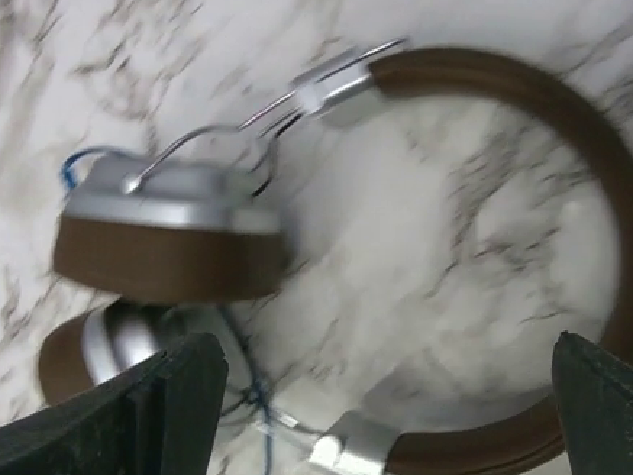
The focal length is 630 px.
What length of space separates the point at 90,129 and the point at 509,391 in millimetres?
219

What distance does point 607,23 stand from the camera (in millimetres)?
207

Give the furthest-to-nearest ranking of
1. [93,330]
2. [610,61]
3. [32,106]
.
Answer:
[32,106] → [93,330] → [610,61]

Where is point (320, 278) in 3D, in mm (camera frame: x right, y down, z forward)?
(3, 17, 260)

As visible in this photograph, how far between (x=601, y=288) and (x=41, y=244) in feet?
0.850

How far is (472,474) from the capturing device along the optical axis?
206mm

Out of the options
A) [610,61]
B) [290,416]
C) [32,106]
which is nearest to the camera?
[610,61]

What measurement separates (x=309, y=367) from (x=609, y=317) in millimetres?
124

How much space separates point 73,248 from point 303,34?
119 mm

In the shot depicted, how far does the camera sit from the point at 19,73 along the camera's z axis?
12.69 inches

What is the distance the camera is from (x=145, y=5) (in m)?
0.288

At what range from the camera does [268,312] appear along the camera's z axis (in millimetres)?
272

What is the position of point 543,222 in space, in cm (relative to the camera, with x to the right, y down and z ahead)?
(8.3, -0.6, 22.0)

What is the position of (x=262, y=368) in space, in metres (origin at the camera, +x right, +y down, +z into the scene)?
(-0.022, 0.057, 0.275)

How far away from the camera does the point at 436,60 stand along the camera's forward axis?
7.90 inches

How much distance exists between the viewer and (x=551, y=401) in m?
0.206

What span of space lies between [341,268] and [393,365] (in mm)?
44

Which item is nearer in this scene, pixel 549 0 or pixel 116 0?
pixel 549 0

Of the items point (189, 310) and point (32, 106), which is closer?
point (189, 310)

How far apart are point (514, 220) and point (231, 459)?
0.544 ft

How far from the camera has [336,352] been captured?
260 millimetres

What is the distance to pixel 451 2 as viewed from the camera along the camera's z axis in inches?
9.05
